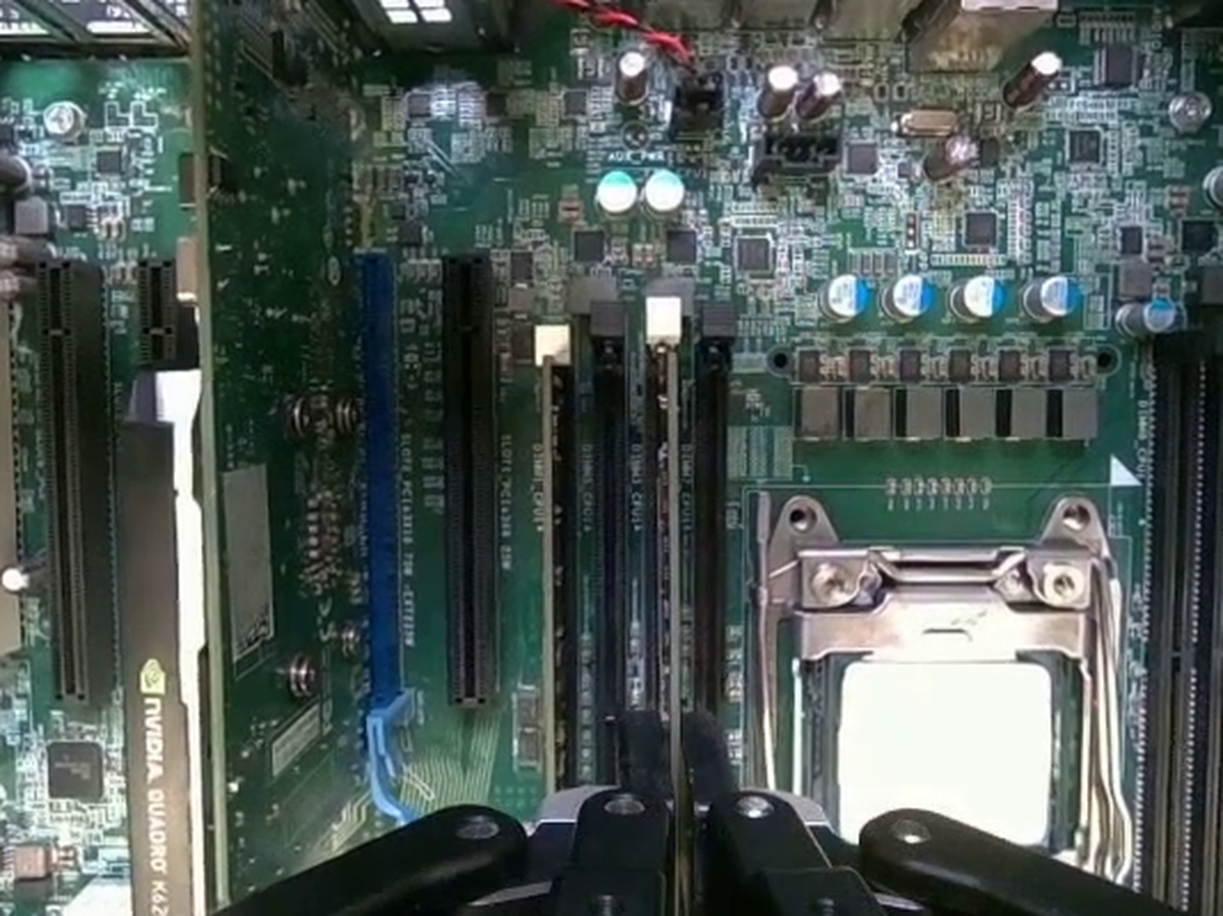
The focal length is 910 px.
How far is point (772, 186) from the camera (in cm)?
18.2
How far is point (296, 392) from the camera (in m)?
0.14
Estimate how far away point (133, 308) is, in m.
0.19
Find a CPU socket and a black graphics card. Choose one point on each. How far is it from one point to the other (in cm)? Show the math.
CPU socket: at (949, 706), depth ≈ 18.0 cm
Black graphics card: at (161, 635), depth ≈ 11.9 cm
Offset across the image ≈ 13.1 cm
Depth offset = 18.0 - 11.9 = 6.1 cm
Total distance = √(offset across the image² + depth offset²) = √(13.1² + 6.1²) = 14.5 cm
